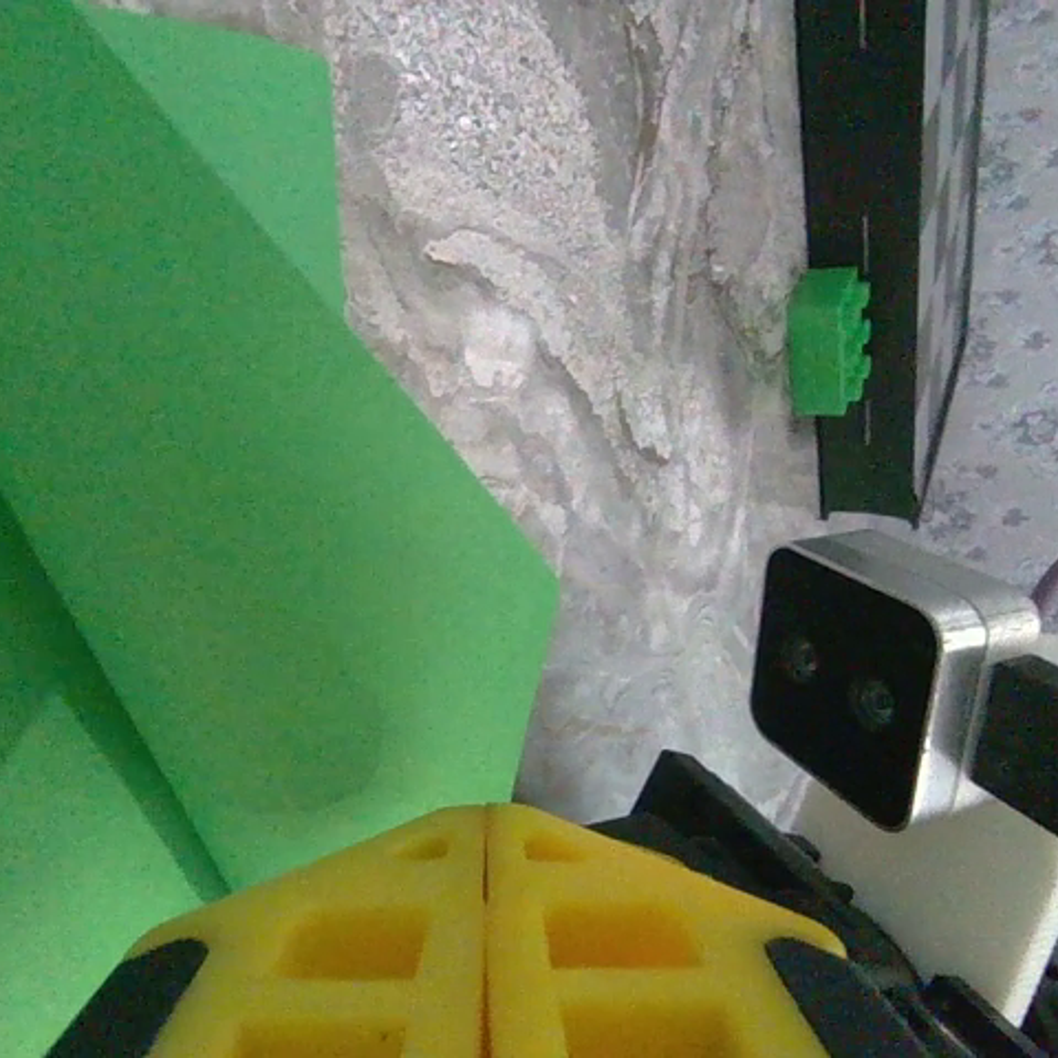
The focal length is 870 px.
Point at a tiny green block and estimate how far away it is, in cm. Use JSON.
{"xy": [827, 329], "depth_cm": 32.1}
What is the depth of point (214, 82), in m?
0.099
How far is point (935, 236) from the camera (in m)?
0.353
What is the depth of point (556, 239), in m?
0.174
